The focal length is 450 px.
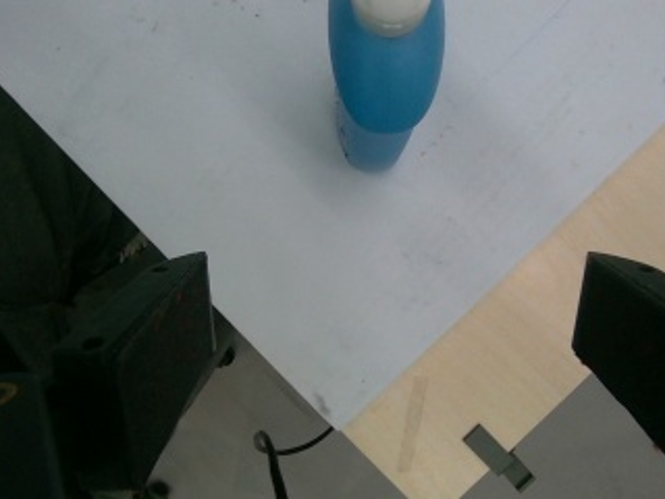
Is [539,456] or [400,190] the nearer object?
[400,190]

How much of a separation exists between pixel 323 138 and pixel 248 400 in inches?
36.28

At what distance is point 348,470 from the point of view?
1128 mm

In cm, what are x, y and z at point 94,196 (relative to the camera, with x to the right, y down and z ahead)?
(-30.2, -6.8, 58.6)

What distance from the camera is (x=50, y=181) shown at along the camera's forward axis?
0.497 m

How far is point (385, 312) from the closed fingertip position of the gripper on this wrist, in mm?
260

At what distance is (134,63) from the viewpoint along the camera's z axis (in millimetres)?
368

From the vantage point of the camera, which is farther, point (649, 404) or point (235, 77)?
point (235, 77)

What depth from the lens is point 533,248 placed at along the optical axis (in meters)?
0.359

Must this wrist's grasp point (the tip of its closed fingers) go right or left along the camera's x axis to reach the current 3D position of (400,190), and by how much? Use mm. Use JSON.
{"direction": "right", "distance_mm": 41}

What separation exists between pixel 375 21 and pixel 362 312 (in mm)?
241

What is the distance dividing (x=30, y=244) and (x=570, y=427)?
45.86 inches

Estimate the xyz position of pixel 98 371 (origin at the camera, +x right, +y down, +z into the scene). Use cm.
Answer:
(-3.2, 1.7, 6.3)

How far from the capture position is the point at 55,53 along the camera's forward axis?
37.1cm

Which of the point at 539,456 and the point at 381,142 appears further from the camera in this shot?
the point at 539,456

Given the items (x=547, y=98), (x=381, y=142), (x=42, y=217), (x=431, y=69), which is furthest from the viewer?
(x=42, y=217)

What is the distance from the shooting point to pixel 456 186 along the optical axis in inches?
14.19

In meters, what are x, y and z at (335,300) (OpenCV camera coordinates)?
(0.003, 0.041, 0.368)

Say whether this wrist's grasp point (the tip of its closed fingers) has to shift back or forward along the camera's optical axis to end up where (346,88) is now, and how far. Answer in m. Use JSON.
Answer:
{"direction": "forward", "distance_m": 0.093}

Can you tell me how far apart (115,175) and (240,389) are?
865 mm

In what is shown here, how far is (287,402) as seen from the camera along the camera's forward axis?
1129 mm

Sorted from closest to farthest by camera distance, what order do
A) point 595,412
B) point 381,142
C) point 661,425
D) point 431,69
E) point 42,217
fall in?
1. point 661,425
2. point 431,69
3. point 381,142
4. point 42,217
5. point 595,412

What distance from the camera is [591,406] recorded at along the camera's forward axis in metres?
1.072

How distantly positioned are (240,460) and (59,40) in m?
1.044

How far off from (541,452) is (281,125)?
1.088 meters

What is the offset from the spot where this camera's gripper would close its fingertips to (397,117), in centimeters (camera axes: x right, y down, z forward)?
(1.7, -6.8, 9.8)

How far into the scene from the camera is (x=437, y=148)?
36.0 centimetres
